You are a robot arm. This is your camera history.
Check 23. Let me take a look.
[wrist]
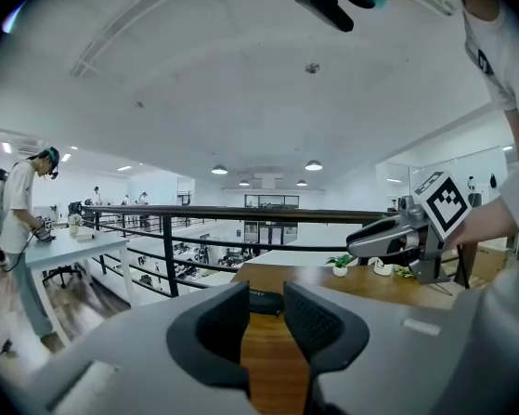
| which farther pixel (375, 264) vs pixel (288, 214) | Pixel (288, 214). |
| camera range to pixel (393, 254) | 14.3 centimeters. |
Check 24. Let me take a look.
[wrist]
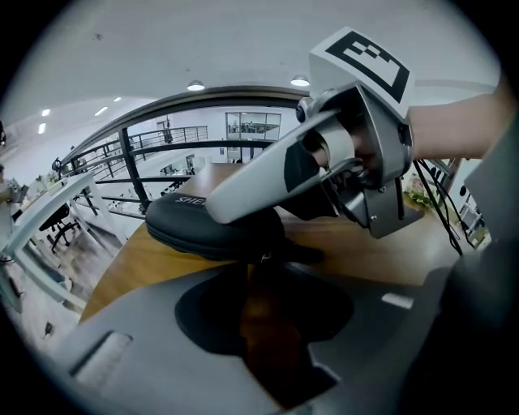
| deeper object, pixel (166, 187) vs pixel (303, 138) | Pixel (166, 187). |
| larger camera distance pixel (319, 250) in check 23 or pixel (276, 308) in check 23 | Pixel (319, 250) in check 23. |
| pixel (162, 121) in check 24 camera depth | 339.3 centimeters. |
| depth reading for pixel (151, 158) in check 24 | 288.8 centimeters. |
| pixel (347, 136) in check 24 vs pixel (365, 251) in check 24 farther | Pixel (365, 251) in check 24. |
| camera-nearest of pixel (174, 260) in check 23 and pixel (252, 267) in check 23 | Pixel (252, 267) in check 23. |
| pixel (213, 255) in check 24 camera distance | 9.6 centimeters. |
